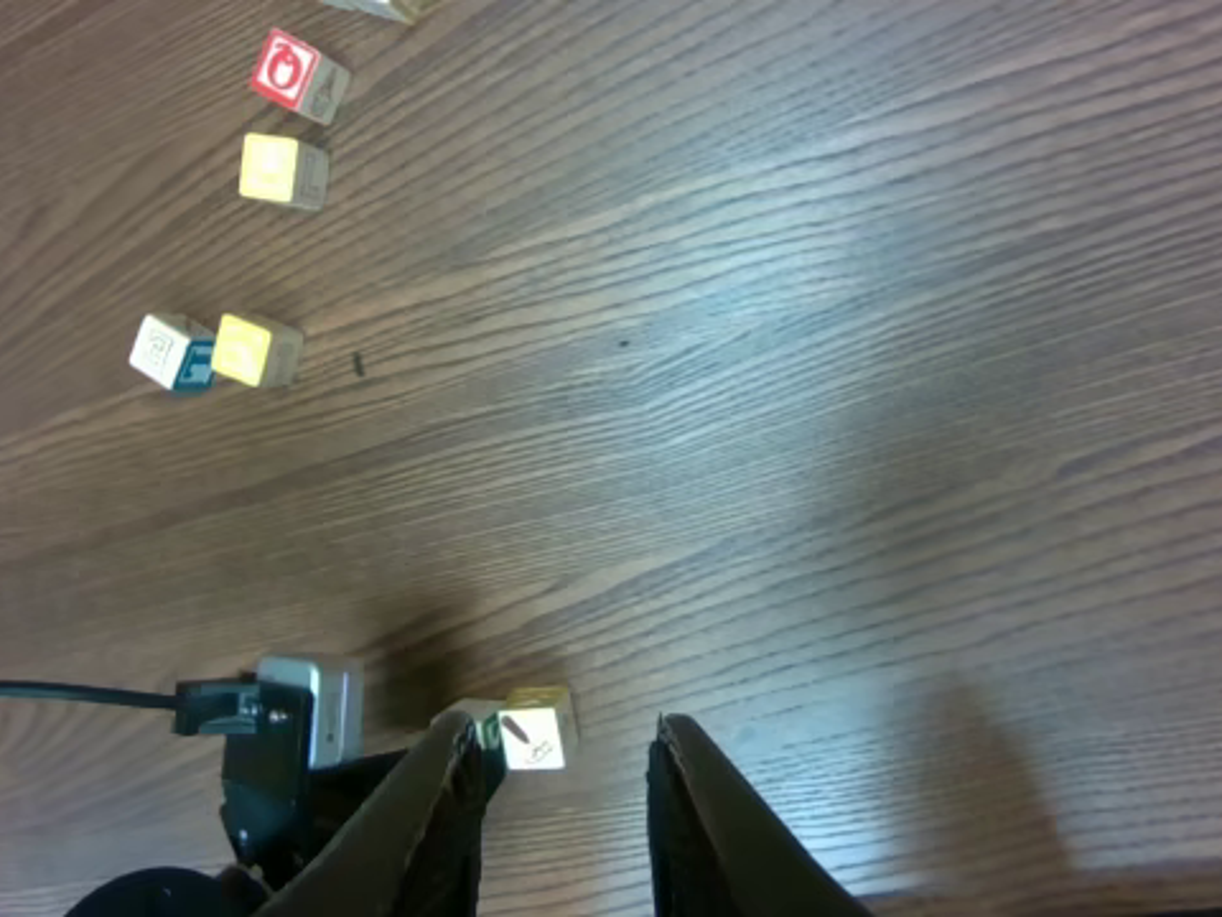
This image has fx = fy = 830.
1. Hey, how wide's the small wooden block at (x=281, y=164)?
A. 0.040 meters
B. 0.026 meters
A
